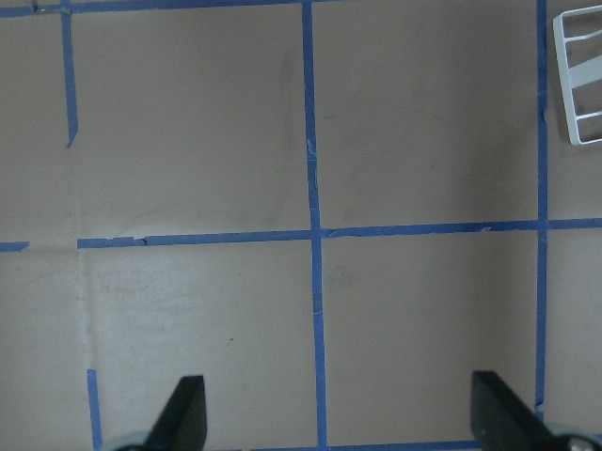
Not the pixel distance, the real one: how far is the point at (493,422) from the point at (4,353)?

Somewhere around 514 mm.

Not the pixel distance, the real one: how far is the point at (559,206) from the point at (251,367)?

Somewhere around 366 mm.

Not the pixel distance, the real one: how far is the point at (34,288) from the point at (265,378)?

Somewhere around 263 mm.

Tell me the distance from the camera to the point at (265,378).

The camera is 471 mm from the point at (265,378).

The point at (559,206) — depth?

About 455 mm from the camera.

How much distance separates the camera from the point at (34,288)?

About 461 mm from the camera.

